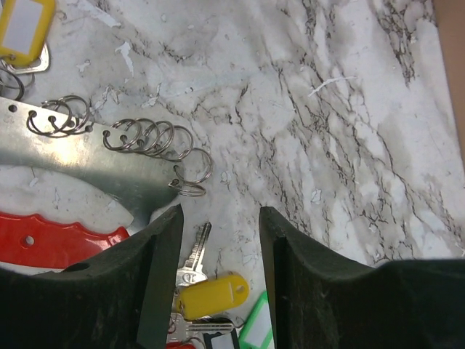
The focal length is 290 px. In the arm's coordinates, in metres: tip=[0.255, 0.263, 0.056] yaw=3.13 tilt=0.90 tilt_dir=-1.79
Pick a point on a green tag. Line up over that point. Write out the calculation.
Green tag: pixel (256, 329)
Spot straight below the gripper: (207, 203)
Error right in the picture ≈ 0.033 m
Error up in the picture ≈ -0.088 m
Picture right, in the arm's axes = (cos(yaw), sin(yaw)) = (cos(3.13), sin(3.13)) = (-1.000, 0.012)
Picture up, in the arm's axes = (-sin(yaw), cos(yaw)) = (-0.012, -1.000)
Move = error right × picture right + error up × picture up = 0.033 × (-1.000, 0.012) + (-0.088) × (-0.012, -1.000) = (-0.032, 0.088) m
Target = tip + move = (0.255, 0.263) + (-0.032, 0.088) = (0.223, 0.351) m
Length of the move = √((-0.032)² + 0.088²) = 0.094 m
Lined up before moving (within 0.02 m)? 0.094 ≥ 0.02, so no
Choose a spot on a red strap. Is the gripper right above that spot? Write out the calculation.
Red strap: pixel (51, 240)
Spot straight below the gripper: (207, 203)
Error right in the picture ≈ -0.092 m
Error up in the picture ≈ -0.018 m
Picture right, in the arm's axes = (cos(yaw), sin(yaw)) = (cos(3.13), sin(3.13)) = (-1.000, 0.012)
Picture up, in the arm's axes = (-sin(yaw), cos(yaw)) = (-0.012, -1.000)
Move = error right × picture right + error up × picture up = -0.092 × (-1.000, 0.012) + (-0.018) × (-0.012, -1.000) = (0.092, 0.017) m
Target = tip + move = (0.255, 0.263) + (0.092, 0.017) = (0.347, 0.280) m
Length of the move = √(0.092² + 0.017²) = 0.094 m
Lined up (within 0.02 m)? 0.094 ≥ 0.02, so no
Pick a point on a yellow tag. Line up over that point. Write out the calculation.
Yellow tag: pixel (215, 294)
Spot straight below the gripper: (207, 203)
Error right in the picture ≈ 0.004 m
Error up in the picture ≈ -0.059 m
Picture right, in the arm's axes = (cos(yaw), sin(yaw)) = (cos(3.13), sin(3.13)) = (-1.000, 0.012)
Picture up, in the arm's axes = (-sin(yaw), cos(yaw)) = (-0.012, -1.000)
Move = error right × picture right + error up × picture up = 0.004 × (-1.000, 0.012) + (-0.059) × (-0.012, -1.000) = (-0.003, 0.059) m
Target = tip + move = (0.255, 0.263) + (-0.003, 0.059) = (0.252, 0.322) m
Length of the move = √((-0.003)² + 0.059²) = 0.059 m
Lined up before moving (within 0.02 m)? 0.059 ≥ 0.02, so no
